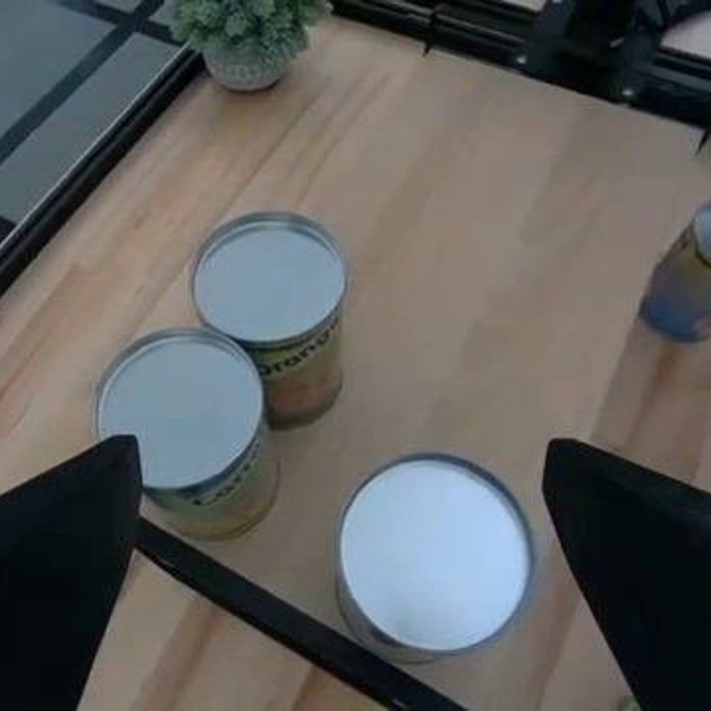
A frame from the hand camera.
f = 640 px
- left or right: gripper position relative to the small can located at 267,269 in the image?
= right
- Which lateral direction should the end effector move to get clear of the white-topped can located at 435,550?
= left
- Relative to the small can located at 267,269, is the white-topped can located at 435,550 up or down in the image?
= down
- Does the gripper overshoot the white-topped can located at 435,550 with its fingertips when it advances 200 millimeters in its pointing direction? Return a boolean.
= true
